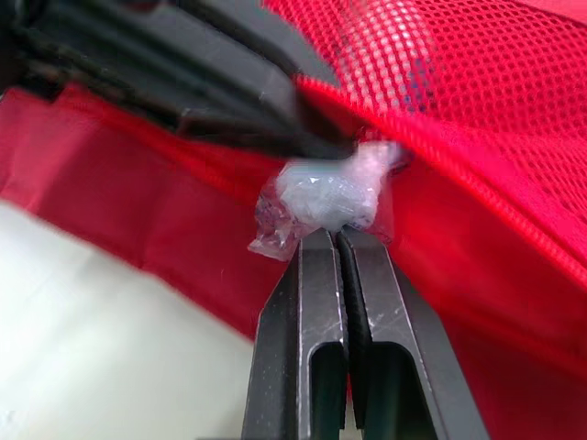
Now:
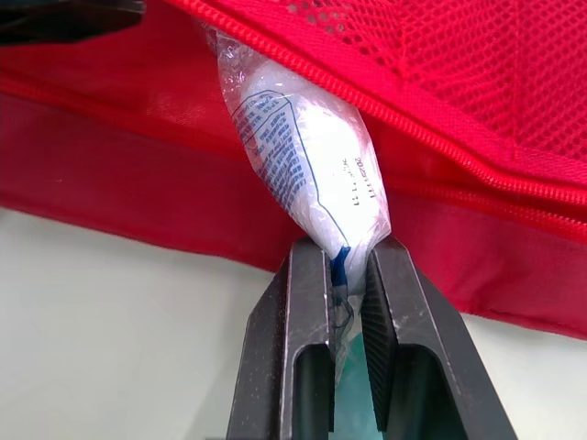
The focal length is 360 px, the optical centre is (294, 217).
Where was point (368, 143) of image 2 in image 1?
moved
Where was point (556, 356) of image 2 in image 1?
out of view
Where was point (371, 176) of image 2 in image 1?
moved
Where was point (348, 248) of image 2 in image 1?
moved
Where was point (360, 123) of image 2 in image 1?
moved
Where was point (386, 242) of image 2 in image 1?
on the gripper
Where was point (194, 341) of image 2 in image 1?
out of view
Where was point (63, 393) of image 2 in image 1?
out of view
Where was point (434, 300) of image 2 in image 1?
on the gripper
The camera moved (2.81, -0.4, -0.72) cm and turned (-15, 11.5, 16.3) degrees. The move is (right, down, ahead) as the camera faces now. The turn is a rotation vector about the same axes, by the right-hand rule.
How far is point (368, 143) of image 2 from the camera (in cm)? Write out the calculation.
In image 1: it moved, so can't triangulate
Estimated depth ≈ 8.3 cm
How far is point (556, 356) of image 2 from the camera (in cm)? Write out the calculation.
In image 1: out of view, so can't triangulate
Estimated depth ≈ 11.0 cm
